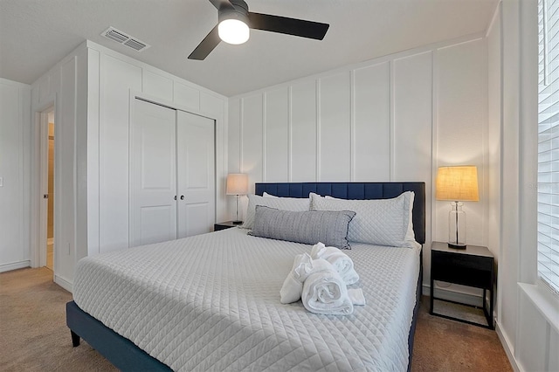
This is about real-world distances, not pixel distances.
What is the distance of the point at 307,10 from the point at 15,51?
2.97 m

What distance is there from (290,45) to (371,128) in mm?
1207

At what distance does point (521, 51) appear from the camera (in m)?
1.50

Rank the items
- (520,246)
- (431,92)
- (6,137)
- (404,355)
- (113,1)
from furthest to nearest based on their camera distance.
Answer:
1. (6,137)
2. (431,92)
3. (113,1)
4. (520,246)
5. (404,355)

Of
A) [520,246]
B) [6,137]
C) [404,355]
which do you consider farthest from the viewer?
[6,137]

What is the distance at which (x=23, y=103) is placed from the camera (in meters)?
3.41

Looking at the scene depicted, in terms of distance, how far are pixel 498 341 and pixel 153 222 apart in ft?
11.1

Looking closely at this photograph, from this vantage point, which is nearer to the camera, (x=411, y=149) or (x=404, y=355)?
(x=404, y=355)

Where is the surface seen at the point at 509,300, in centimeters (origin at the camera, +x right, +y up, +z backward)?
(151, -75, -169)

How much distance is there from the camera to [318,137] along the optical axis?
3.14 m

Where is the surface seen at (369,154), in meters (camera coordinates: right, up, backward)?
(0.98, 0.35, -2.82)

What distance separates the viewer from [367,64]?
282cm

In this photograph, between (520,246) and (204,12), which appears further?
(204,12)

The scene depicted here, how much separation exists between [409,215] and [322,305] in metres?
1.58

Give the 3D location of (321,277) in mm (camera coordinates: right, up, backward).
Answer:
(167, -360, -1017)

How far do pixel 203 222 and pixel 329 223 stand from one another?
225cm

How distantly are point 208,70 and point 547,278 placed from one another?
3403 millimetres

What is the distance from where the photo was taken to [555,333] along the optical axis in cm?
109

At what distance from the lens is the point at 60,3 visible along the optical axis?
6.46 ft

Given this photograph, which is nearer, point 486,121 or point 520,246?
point 520,246

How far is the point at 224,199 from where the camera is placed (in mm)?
4086

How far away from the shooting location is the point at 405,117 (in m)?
2.63

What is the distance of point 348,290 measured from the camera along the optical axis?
1167mm
